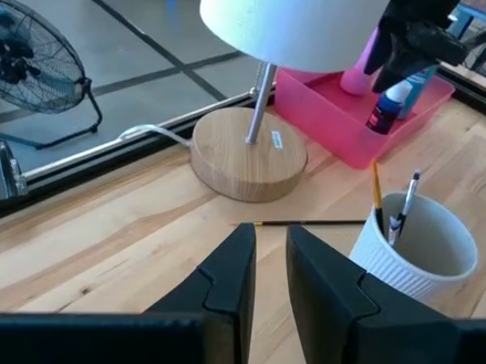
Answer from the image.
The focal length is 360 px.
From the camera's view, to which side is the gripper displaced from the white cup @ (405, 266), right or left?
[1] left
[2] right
1
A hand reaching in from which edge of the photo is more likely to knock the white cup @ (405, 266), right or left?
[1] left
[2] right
2
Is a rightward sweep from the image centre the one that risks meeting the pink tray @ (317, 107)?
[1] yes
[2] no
1
